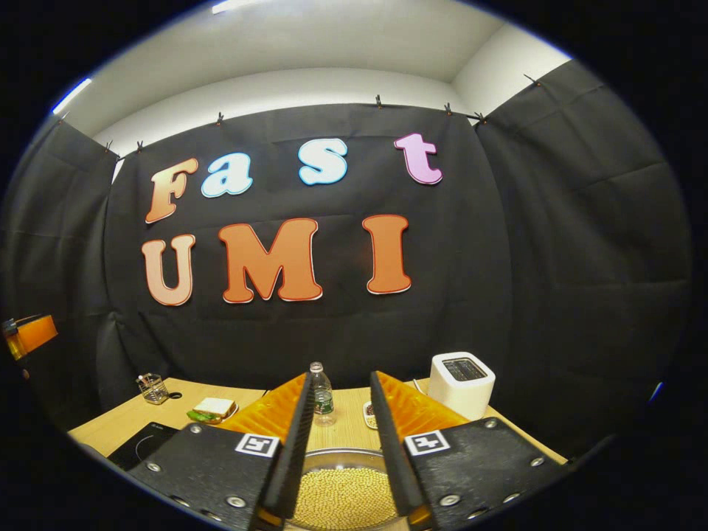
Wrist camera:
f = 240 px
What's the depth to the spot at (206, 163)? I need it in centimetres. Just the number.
74.3
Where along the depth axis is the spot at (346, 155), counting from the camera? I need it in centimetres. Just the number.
82.6
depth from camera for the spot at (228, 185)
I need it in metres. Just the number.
0.757
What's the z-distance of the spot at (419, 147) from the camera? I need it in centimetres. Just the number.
88.1
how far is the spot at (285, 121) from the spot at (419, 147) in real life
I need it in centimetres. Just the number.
59.9
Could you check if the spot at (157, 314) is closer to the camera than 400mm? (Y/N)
N.
